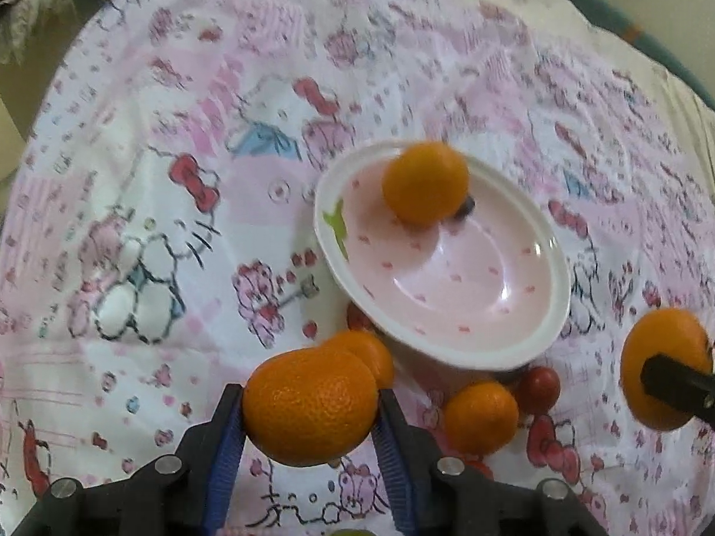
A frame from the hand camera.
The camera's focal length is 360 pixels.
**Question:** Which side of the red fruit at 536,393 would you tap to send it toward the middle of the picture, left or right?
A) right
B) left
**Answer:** A

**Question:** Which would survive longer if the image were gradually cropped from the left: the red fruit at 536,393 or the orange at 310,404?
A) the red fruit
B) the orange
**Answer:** A

